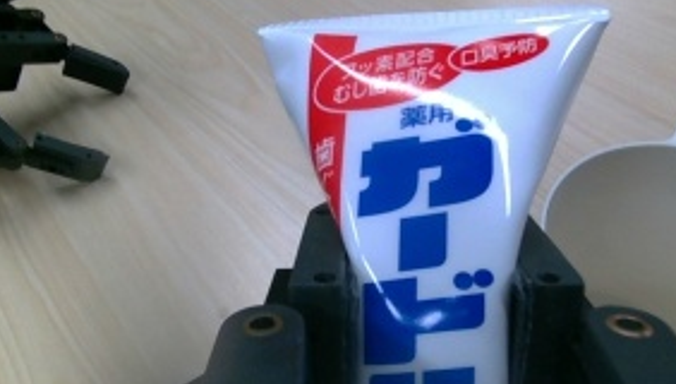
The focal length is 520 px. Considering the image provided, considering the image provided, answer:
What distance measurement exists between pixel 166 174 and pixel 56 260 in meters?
0.079

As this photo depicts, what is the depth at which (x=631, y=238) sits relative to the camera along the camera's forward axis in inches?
7.06

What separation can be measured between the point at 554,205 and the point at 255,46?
0.956 feet

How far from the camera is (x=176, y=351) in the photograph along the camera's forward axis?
0.257 metres

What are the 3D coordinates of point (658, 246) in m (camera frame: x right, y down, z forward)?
(0.113, 0.019, 0.177)

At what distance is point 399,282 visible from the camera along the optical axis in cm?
8.0

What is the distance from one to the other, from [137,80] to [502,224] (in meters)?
0.374

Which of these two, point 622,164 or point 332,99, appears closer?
point 332,99

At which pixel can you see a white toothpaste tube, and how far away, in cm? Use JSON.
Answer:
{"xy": [437, 222], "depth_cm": 7.9}

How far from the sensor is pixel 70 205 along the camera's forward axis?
330 mm

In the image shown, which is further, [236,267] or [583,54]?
[236,267]

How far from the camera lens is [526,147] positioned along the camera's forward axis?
0.256 ft

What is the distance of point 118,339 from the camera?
0.266m

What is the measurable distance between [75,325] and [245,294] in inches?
3.58

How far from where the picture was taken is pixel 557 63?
78mm

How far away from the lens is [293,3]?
424 millimetres

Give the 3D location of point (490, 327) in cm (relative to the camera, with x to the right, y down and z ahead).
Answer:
(2.3, 2.1, 7.8)
